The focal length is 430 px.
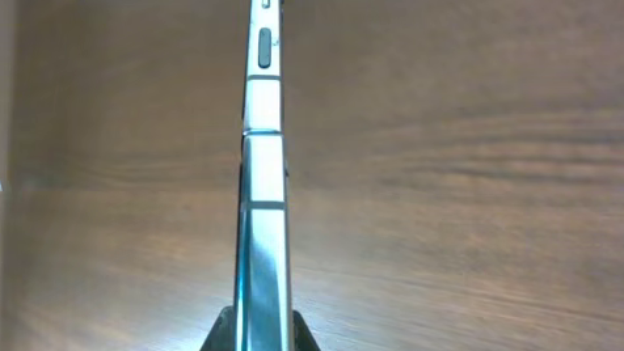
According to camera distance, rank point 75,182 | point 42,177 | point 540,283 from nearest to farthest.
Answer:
point 540,283
point 75,182
point 42,177

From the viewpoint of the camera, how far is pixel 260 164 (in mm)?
88

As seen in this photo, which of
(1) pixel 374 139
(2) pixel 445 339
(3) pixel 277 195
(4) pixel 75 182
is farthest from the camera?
(4) pixel 75 182

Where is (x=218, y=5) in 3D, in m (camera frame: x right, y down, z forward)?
(-0.093, -0.168, 0.413)

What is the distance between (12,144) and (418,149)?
72.4 cm

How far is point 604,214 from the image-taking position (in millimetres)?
234

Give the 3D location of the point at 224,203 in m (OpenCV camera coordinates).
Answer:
(-0.082, 0.026, 0.390)

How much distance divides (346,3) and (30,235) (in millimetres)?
607

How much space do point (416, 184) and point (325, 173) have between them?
0.234 ft

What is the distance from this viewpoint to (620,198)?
0.231m

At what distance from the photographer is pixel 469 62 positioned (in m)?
0.276

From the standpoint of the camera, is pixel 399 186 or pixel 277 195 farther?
pixel 399 186

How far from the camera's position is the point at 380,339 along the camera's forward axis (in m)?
0.298

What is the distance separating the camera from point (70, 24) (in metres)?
0.595

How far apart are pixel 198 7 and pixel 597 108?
0.357 meters

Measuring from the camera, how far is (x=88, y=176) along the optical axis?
1.763 feet

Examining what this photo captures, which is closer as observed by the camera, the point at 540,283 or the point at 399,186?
the point at 540,283

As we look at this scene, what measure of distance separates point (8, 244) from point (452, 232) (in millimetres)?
741

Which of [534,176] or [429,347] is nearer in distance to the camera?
[534,176]

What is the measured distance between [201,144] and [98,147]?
19.9cm

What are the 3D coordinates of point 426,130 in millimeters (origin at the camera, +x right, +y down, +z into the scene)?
(75, -30, 289)

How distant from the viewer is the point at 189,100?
429 mm

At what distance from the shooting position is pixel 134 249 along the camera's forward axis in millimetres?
469
